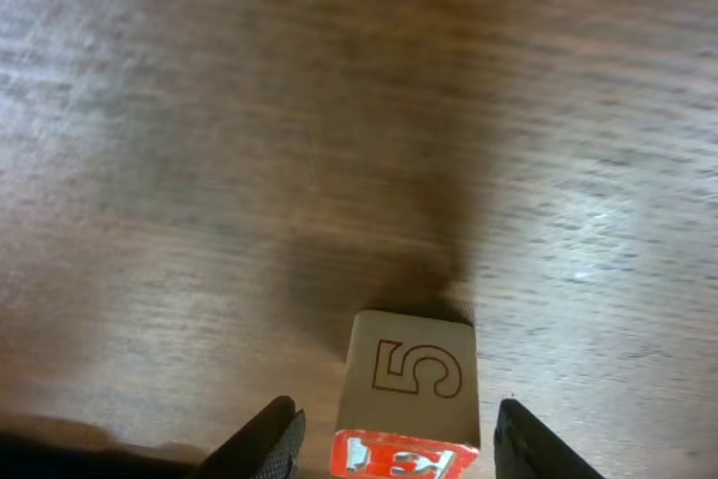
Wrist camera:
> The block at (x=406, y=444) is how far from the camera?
The depth is 9.4 centimeters.
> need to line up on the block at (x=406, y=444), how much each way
0.3 centimeters right and 0.4 centimeters down to line up with the block at (x=406, y=444).
